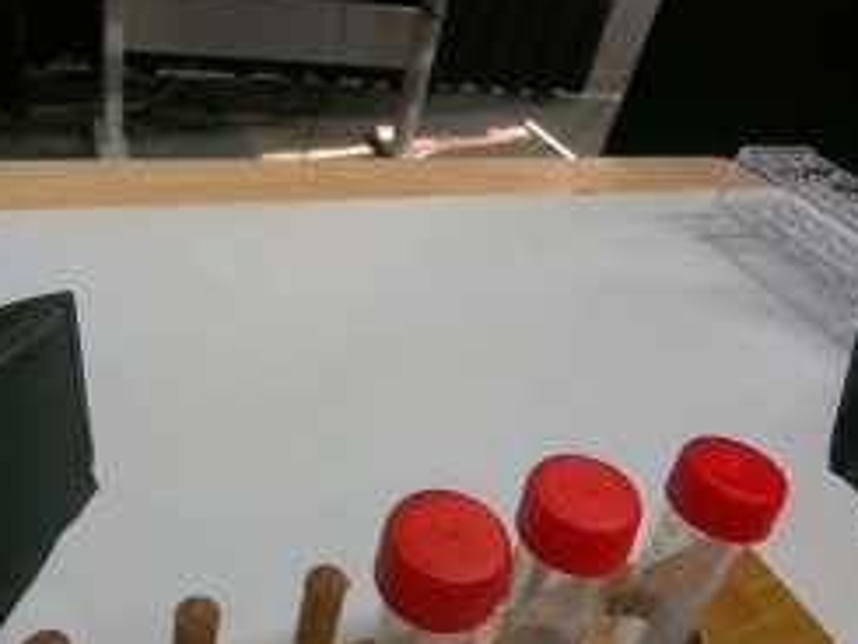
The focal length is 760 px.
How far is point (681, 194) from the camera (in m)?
0.627
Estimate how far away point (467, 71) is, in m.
2.545
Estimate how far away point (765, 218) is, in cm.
56.3
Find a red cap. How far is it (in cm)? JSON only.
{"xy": [443, 565], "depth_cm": 11.4}
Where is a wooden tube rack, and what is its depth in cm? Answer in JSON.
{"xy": [761, 642], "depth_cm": 17.4}
